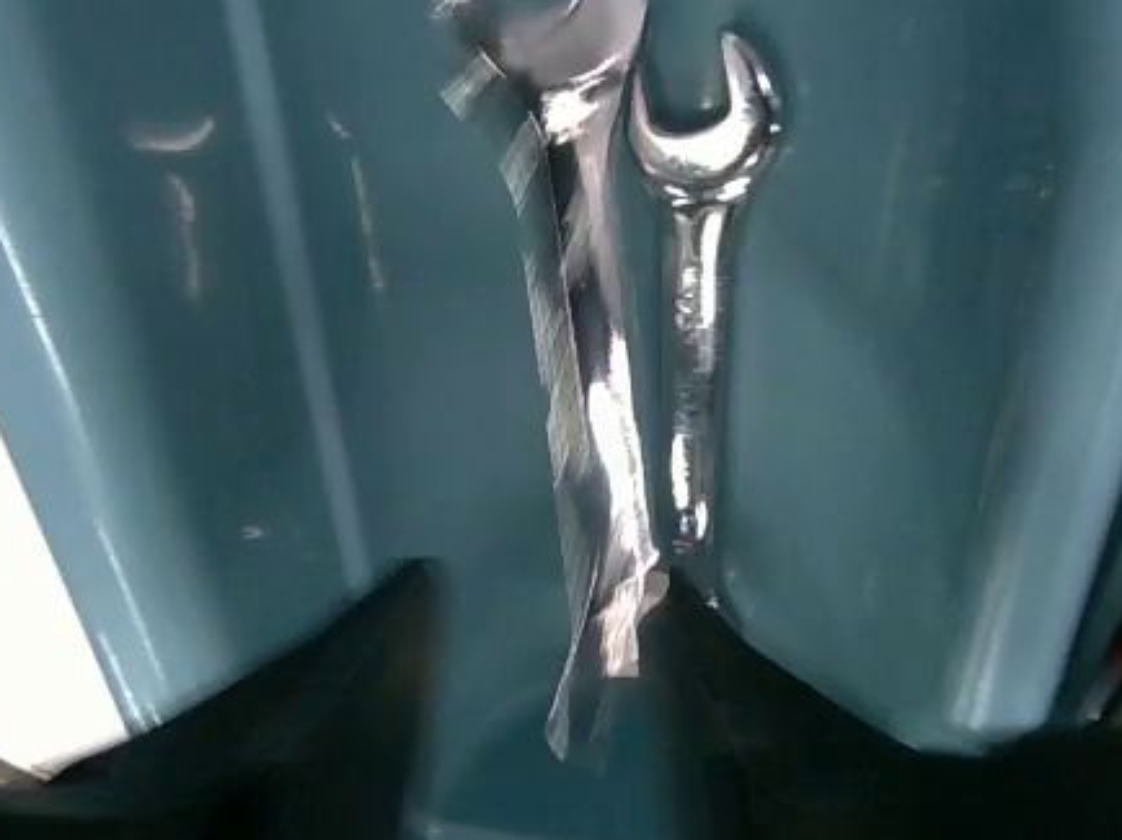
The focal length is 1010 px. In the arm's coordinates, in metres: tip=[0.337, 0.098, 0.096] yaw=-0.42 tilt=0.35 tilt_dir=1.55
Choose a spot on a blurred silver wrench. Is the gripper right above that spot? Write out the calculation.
Blurred silver wrench: at (577, 350)
Going straight down, the gripper lands at: (598, 383)
Error right in the image ≈ -0.004 m
Error up in the image ≈ 0.007 m
Image right, in the arm's axes = (cos(yaw), sin(yaw)) = (cos(-0.42), sin(-0.42)) = (0.913, -0.408)
Image up, in the arm's axes = (-sin(yaw), cos(yaw)) = (0.408, 0.913)
Move = error right × image right + error up × image up = -0.004 × (0.913, -0.408) + 0.007 × (0.408, 0.913) = (-0.001, 0.008) m
Target = tip + move = (0.337, 0.098) + (-0.001, 0.008) = (0.336, 0.106) m
Distance to move = √((-0.001)² + 0.008²) = 0.008 m
Lined up (within 0.02 m)? 0.008 < 0.02, so yes
